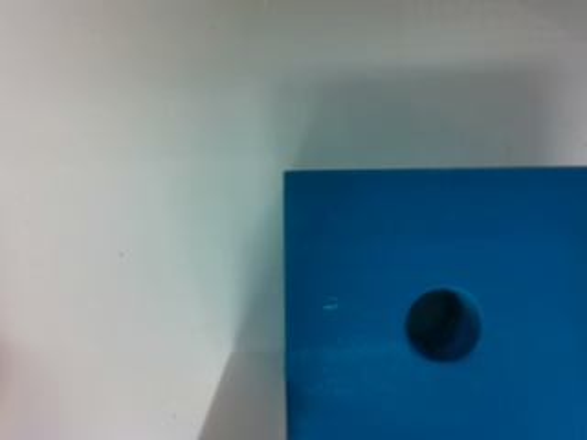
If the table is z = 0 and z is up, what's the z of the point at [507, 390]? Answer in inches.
1.2 in
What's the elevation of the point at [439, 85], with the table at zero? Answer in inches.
0.0 in
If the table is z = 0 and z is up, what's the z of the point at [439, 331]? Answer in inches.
0.6 in
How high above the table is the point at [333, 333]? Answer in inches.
1.2 in
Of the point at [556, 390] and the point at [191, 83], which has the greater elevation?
the point at [556, 390]
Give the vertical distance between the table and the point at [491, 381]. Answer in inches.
1.2 in
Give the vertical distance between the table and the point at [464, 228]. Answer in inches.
1.2 in
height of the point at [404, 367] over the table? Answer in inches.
1.2 in
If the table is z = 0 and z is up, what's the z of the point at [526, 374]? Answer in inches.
1.2 in
